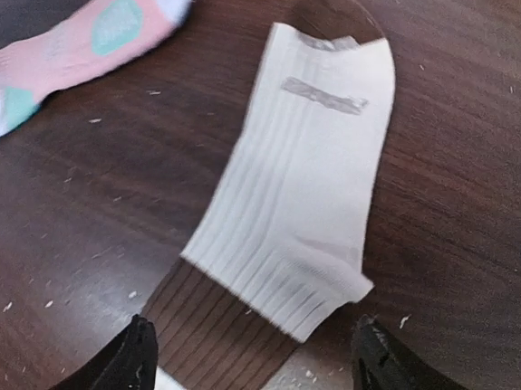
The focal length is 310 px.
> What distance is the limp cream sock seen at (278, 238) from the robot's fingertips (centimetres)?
6.2 cm.
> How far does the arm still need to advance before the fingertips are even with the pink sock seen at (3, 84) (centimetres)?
15.8 cm or so.
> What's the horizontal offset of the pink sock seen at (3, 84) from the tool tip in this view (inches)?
Something like 8.7 in left.
